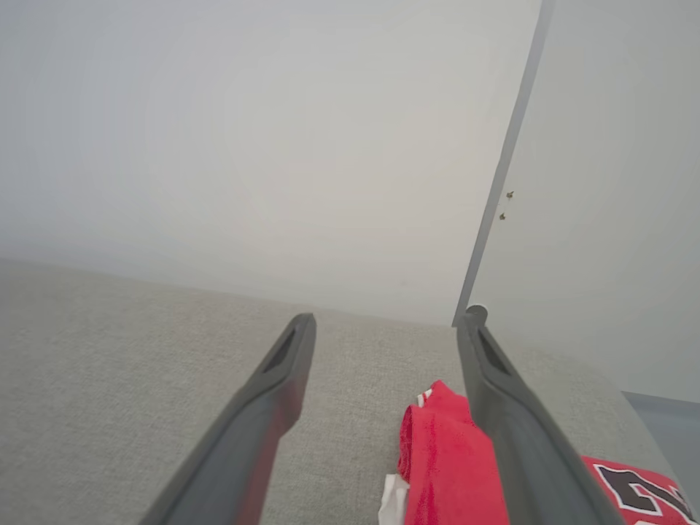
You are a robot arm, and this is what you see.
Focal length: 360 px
Operator: camera to the point at <543, 425> distance pls
Round it.
Robot: about 7 cm
Operator: camera to the point at <22, 316> distance pls
Round it.
Robot: about 38 cm
Operator: camera to the point at <370, 202> distance pls
Round it.
Robot: about 58 cm
